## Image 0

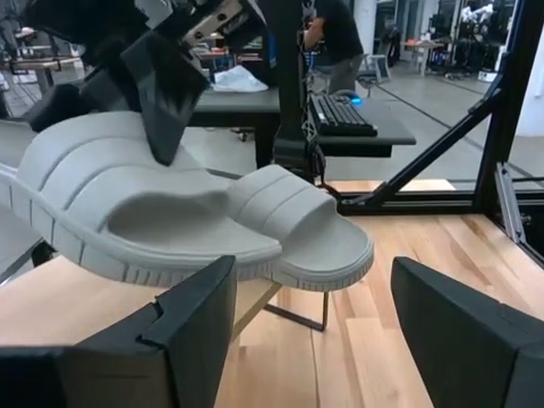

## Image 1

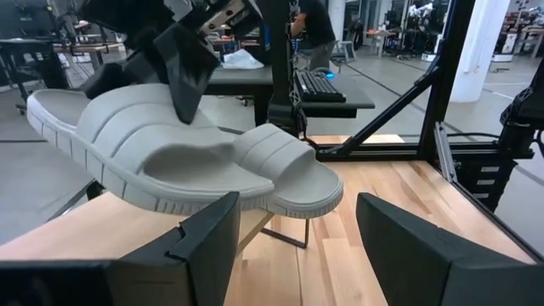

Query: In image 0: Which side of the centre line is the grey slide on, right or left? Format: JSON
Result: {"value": "left"}
